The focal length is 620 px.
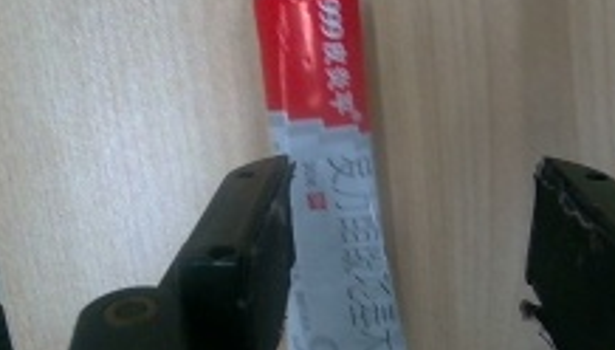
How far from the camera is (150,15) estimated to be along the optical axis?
0.444 ft

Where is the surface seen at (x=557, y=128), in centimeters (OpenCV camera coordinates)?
(5.9, -1.1, 14.1)

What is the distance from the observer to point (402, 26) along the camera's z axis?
0.136 metres

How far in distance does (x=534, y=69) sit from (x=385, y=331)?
0.069 m

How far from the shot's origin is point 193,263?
72 millimetres

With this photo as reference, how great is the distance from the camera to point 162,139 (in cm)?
14.0

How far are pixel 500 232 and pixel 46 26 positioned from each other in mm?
113

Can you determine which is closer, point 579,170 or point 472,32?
point 579,170

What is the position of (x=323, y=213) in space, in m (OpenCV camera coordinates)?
(0.003, 0.008, 0.126)

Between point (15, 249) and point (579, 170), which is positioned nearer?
point (579, 170)

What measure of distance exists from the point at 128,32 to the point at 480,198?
88 millimetres

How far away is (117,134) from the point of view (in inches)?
5.50

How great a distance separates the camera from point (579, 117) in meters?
0.140

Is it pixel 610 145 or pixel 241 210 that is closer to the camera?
pixel 241 210

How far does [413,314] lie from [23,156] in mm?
97

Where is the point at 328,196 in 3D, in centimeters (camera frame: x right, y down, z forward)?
(0.5, 0.4, 12.5)

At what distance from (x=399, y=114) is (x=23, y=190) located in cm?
8.6

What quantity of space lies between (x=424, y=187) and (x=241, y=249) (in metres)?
0.078

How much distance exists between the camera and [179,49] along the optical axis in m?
0.137

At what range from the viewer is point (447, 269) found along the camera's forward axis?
147 millimetres

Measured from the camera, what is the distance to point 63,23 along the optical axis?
0.445 feet
